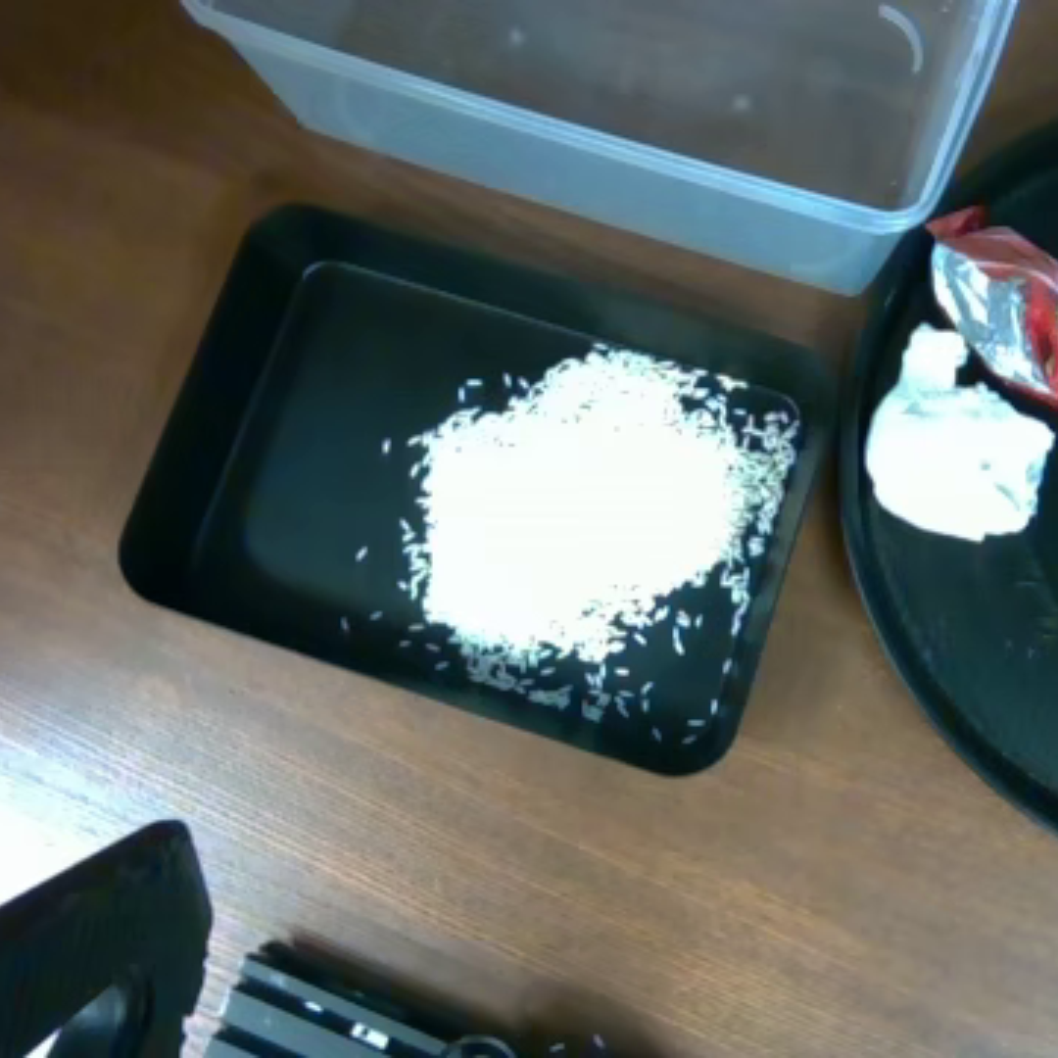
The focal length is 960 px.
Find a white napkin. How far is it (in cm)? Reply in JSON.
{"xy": [956, 454], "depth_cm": 40.1}
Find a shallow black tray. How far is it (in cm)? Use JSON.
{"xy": [368, 318], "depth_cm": 44.9}
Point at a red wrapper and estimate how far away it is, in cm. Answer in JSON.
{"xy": [1015, 298], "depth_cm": 40.6}
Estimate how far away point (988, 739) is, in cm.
41.0
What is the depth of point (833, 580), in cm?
42.4
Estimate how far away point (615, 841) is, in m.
0.407
